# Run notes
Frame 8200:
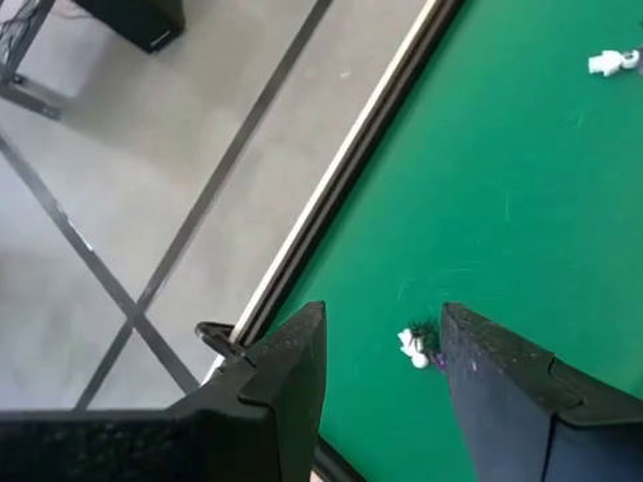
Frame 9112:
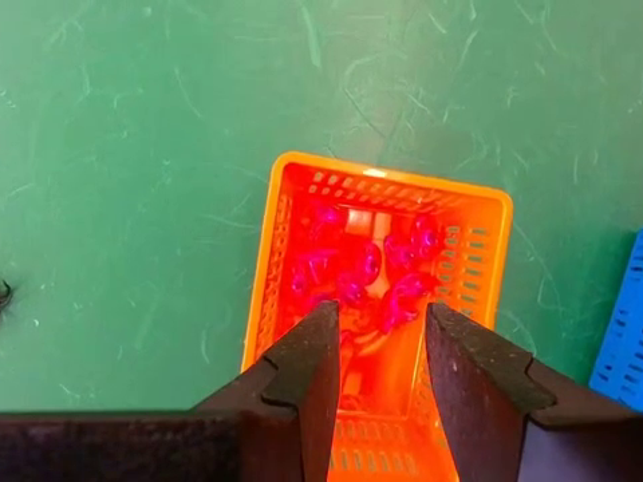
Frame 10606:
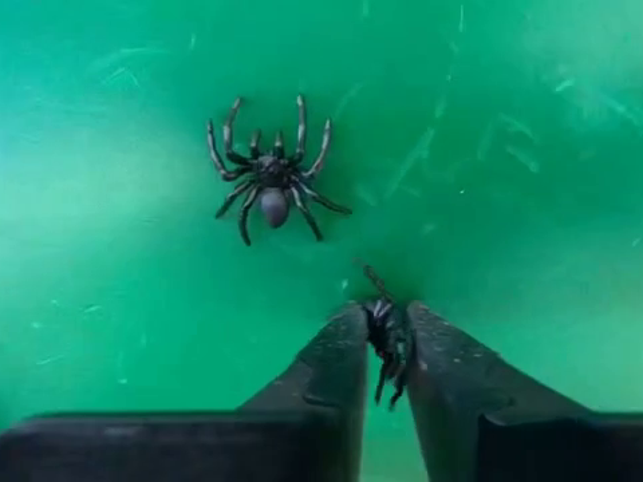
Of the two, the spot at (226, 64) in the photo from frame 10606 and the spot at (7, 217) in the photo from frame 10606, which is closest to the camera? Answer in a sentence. Of the spot at (7, 217) in the photo from frame 10606 and the spot at (226, 64) in the photo from frame 10606, the one nearer the lens is the spot at (226, 64) in the photo from frame 10606.
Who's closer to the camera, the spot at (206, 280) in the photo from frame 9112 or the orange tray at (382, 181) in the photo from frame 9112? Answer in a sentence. In the depth comparison of the spot at (206, 280) in the photo from frame 9112 and the orange tray at (382, 181) in the photo from frame 9112, the closer one is the orange tray at (382, 181) in the photo from frame 9112.
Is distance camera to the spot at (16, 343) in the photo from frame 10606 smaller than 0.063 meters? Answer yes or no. No
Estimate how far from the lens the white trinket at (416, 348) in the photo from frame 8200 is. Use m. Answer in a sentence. The white trinket at (416, 348) in the photo from frame 8200 is at a depth of 0.4 meters.
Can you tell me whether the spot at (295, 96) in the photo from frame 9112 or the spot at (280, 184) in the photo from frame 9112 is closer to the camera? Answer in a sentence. Comparing how far the spot at (295, 96) in the photo from frame 9112 and the spot at (280, 184) in the photo from frame 9112 are from the camera, the nearer is the spot at (280, 184) in the photo from frame 9112.
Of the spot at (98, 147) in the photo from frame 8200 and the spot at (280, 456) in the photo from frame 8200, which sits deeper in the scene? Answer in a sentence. Of the pair the spot at (98, 147) in the photo from frame 8200 and the spot at (280, 456) in the photo from frame 8200, the one farther out is the spot at (98, 147) in the photo from frame 8200.
